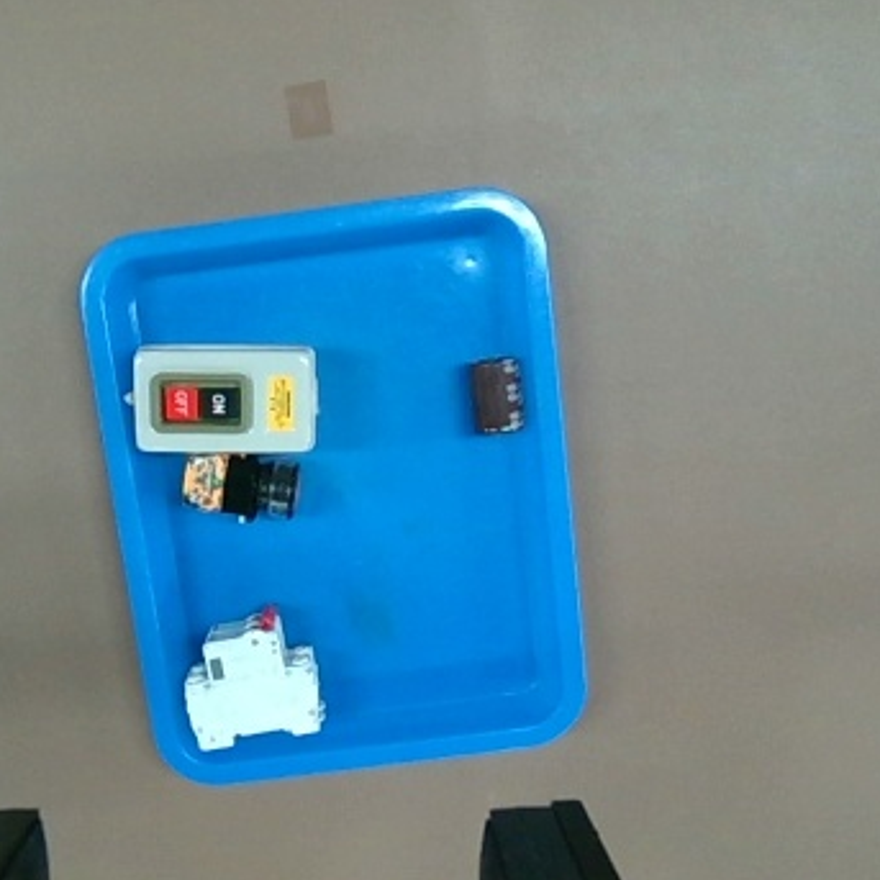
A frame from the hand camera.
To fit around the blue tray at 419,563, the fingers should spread 0.261 meters.
